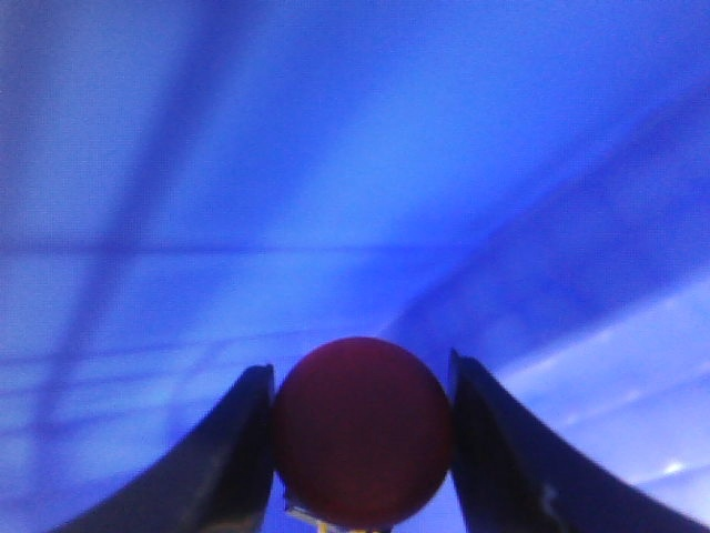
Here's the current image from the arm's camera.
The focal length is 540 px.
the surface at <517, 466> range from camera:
74 mm.
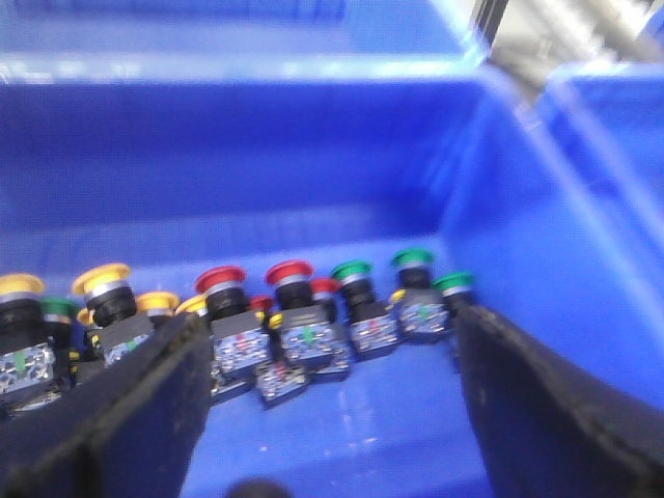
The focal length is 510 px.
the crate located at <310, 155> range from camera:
423 mm.
